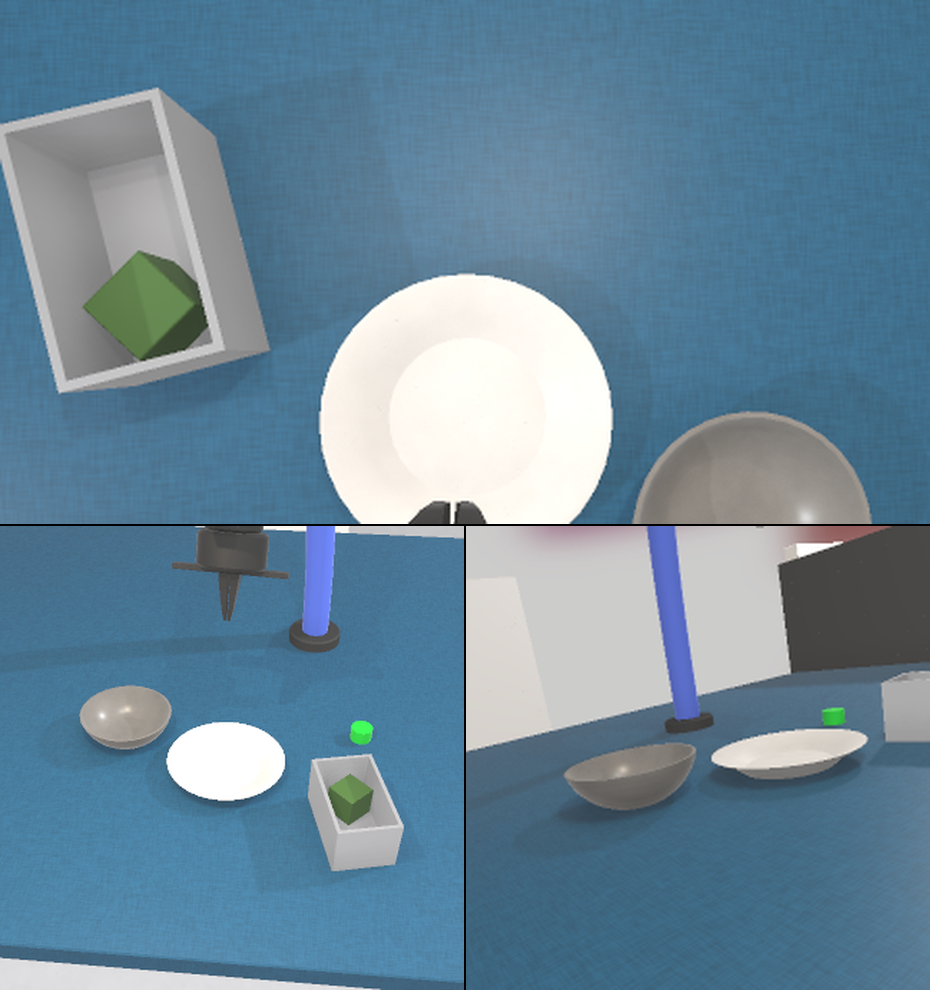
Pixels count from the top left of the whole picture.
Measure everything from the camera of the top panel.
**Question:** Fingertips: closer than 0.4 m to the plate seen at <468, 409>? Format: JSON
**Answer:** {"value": true}

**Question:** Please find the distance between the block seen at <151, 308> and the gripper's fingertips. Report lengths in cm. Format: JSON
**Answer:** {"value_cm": 26.3}

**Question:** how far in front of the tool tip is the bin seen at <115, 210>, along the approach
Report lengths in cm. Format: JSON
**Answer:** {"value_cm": 25.9}

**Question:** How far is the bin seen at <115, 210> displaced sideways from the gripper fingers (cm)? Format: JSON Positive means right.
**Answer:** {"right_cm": -21.2}

